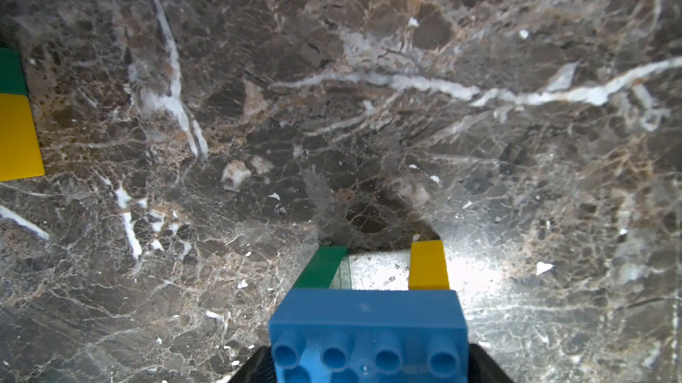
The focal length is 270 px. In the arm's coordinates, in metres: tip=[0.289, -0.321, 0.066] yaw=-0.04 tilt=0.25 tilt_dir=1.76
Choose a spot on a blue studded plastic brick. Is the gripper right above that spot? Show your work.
Blue studded plastic brick: at (367, 348)
Spot straight below the gripper: (364, 355)
Offset right in the picture ≈ 0.001 m
Offset up in the picture ≈ 0.013 m
Picture right, in the arm's axes = (cos(yaw), sin(yaw)) = (cos(-0.04), sin(-0.04)) = (0.999, -0.040)
Picture up, in the arm's axes = (-sin(yaw), cos(yaw)) = (0.040, 0.999)
Move = offset right × picture right + offset up × picture up = 0.001 × (0.999, -0.040) + 0.013 × (0.040, 0.999) = (0.002, 0.013) m
Target = tip + move = (0.289, -0.321) + (0.002, 0.013) = (0.291, -0.308) m
Distance to move = √(0.002² + 0.013²) = 0.013 m
Lined up (within 0.02 m)? 0.013 < 0.02, so yes
